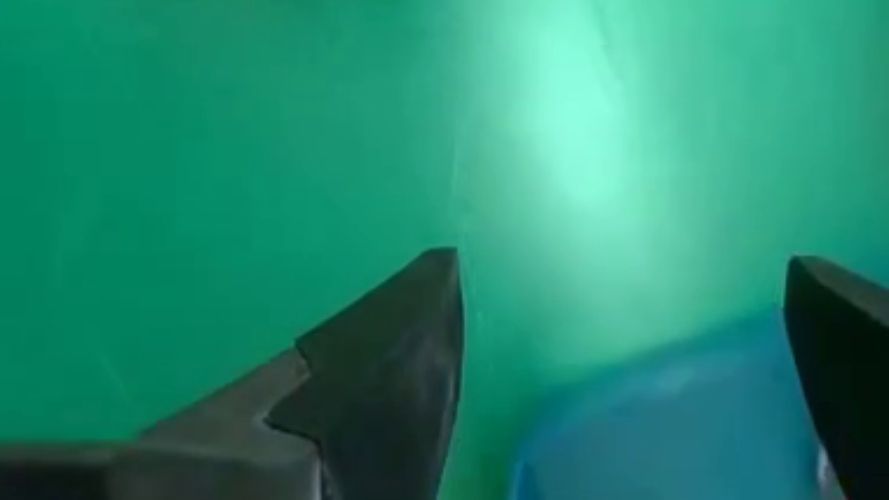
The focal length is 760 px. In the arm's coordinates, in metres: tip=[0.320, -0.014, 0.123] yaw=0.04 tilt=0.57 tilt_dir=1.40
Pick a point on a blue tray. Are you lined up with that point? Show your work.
Blue tray: pixel (786, 428)
Where the gripper would land: (538, 292)
Gap right in the picture ≈ 0.077 m
Gap up in the picture ≈ -0.041 m
Picture right, in the arm's axes = (cos(yaw), sin(yaw)) = (cos(0.04), sin(0.04)) = (0.999, 0.040)
Picture up, in the arm's axes = (-sin(yaw), cos(yaw)) = (-0.040, 0.999)
Move = gap right * picture right + gap up * picture up = 0.077 * (0.999, 0.040) + (-0.041) * (-0.040, 0.999) = (0.079, -0.038) m
Goal = tip + move = (0.320, -0.014) + (0.079, -0.038) = (0.399, -0.052) m
Distance to move = sqrt(0.079^2 + (-0.038)^2) = 0.088 m
Lined up (within 0.02 m)? 0.088 >= 0.02, so no
